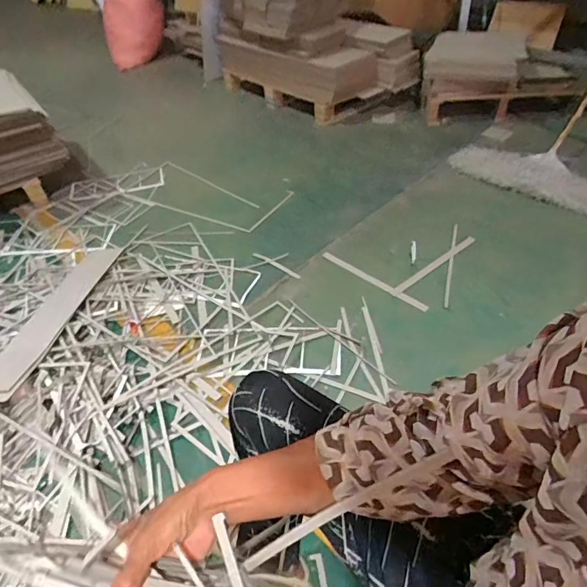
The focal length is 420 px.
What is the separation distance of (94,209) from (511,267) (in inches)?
63.07

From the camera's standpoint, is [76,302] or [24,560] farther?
[76,302]

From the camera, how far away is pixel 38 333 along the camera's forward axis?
121.0 centimetres

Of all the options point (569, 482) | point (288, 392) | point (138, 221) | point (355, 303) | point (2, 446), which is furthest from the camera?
point (138, 221)

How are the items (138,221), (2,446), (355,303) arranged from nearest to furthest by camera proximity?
1. (2,446)
2. (355,303)
3. (138,221)

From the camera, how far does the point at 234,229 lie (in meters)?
1.56

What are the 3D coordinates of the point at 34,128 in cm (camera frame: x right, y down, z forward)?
(-95.5, -61.0, 156.4)

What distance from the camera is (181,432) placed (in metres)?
1.01

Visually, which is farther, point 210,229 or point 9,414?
point 210,229

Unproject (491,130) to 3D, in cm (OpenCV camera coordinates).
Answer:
(89.7, -74.0, 192.4)

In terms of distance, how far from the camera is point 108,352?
1166 millimetres

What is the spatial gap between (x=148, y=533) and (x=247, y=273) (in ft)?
3.52

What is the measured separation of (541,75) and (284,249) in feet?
4.92

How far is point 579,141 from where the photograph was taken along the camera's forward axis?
175.2cm

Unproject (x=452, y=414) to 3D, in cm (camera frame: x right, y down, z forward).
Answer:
(12.1, 9.2, 32.3)

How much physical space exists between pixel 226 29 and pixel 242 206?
51.18 inches

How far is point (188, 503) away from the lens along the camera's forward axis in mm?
391

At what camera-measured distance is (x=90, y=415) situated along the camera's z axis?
1.01 m

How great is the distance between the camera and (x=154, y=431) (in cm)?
101.8

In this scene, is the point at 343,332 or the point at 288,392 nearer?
the point at 288,392

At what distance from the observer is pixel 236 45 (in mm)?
2371

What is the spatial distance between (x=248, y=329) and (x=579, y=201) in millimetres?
1219

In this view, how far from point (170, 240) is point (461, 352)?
42.16 inches
